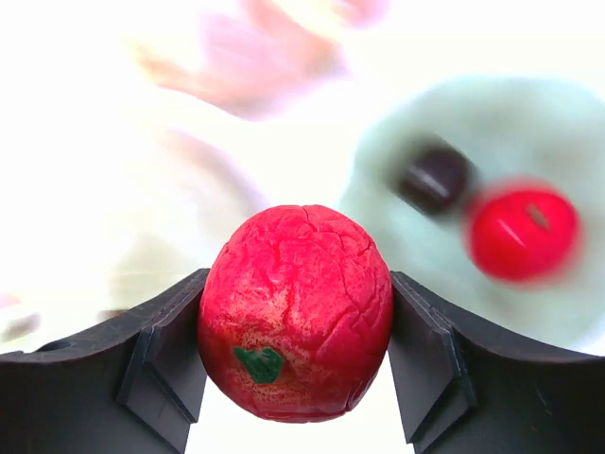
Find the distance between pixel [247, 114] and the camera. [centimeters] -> 40.2 centimeters
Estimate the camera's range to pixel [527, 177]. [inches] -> 12.7 inches
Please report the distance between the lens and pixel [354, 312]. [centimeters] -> 10.0 centimeters
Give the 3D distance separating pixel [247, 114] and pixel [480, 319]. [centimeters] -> 35.7 centimeters
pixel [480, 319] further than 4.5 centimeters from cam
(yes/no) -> yes
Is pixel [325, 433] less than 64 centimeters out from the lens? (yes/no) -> yes
